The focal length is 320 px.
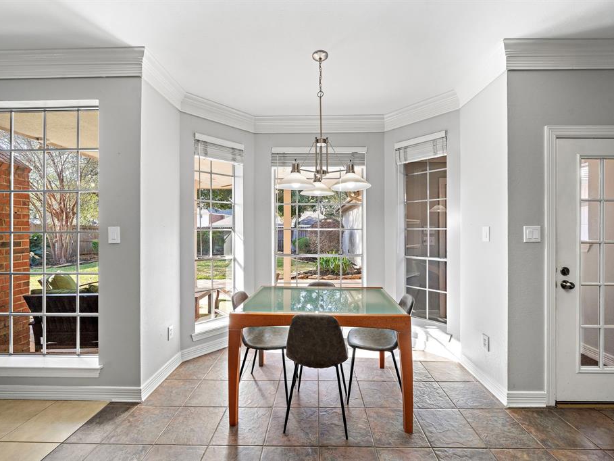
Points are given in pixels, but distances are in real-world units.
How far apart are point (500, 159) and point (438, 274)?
1528mm

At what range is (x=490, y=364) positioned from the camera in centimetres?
274

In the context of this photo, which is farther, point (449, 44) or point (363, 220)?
point (363, 220)

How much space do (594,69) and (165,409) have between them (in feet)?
14.1

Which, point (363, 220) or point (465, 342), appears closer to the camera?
point (465, 342)

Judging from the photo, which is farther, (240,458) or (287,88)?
(287,88)

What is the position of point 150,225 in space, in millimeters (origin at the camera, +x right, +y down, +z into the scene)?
(-1369, -45, 2849)

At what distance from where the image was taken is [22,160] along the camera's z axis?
9.73 feet

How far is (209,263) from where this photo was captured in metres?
3.77

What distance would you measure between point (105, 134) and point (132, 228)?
81 centimetres

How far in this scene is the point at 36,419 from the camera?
7.89 feet

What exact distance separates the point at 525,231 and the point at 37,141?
4.24 m

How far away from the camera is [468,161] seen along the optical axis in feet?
10.3

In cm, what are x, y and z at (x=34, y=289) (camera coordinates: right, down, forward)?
(-254, 55, 307)

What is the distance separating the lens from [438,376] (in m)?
3.00

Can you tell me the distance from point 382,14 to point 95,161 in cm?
280

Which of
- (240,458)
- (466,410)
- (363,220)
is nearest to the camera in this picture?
(240,458)

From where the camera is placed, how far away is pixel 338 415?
2.39m

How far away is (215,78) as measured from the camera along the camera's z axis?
3.11m

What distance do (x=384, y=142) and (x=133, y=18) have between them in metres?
2.86

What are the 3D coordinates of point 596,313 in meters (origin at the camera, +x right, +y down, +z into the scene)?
(2.31, 0.66, 2.48)

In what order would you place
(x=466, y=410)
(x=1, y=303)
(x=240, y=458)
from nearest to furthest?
1. (x=240, y=458)
2. (x=466, y=410)
3. (x=1, y=303)

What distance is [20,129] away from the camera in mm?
2969
